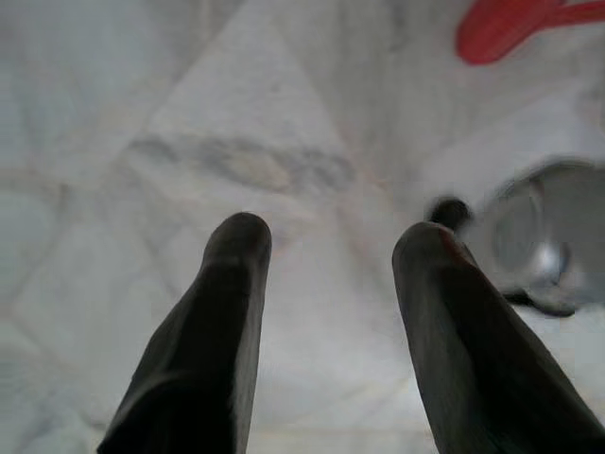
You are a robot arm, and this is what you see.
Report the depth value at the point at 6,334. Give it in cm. 81.7 cm.
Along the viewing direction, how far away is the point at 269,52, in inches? 23.9 in.
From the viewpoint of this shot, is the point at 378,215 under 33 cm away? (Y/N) N.
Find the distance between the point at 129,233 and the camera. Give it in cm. 68.4 cm.
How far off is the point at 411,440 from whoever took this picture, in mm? 667 mm.
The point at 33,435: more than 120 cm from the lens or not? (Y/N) N.
